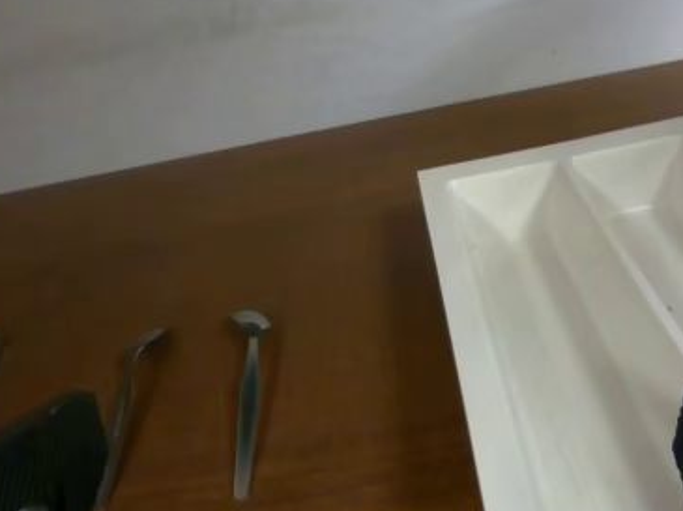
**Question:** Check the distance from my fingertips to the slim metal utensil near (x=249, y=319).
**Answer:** 0.31 m

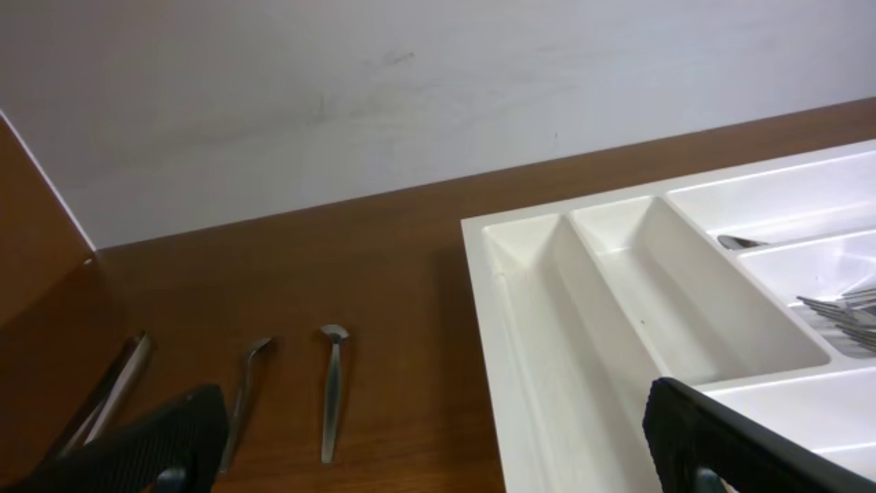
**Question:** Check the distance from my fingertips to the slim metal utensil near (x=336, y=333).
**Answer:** 0.31 m

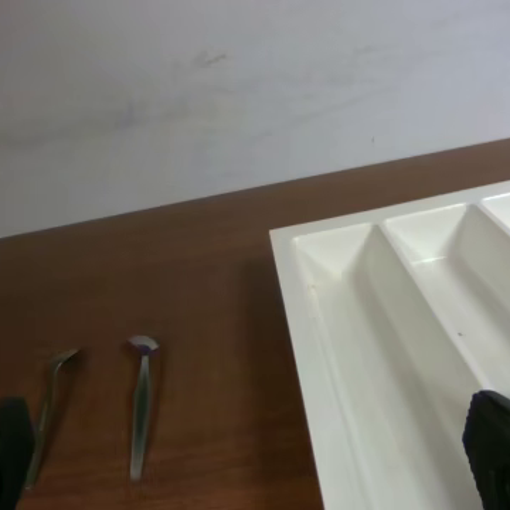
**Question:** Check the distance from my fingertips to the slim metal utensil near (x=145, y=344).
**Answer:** 0.31 m

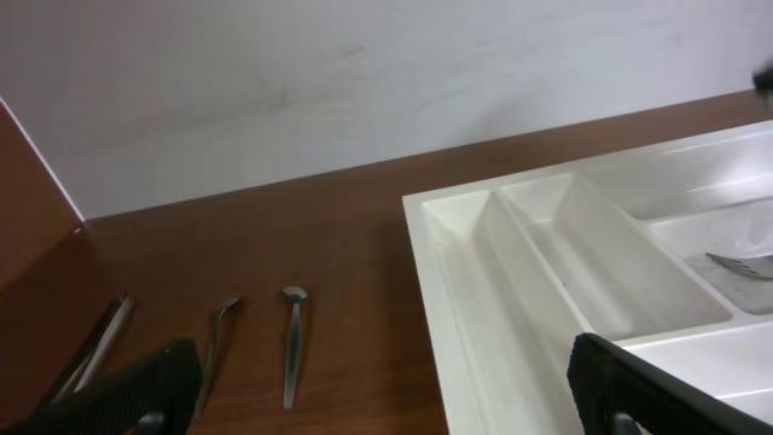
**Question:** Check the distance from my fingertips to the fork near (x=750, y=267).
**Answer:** 0.36 m

